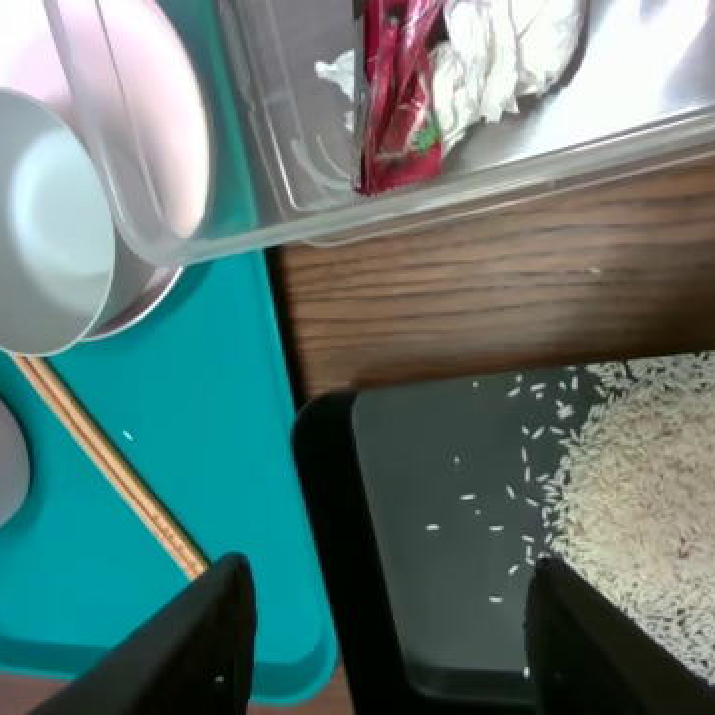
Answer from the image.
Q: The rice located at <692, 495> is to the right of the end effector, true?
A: yes
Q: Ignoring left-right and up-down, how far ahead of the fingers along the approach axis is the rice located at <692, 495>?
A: 0.145 meters
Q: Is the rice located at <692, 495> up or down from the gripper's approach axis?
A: down
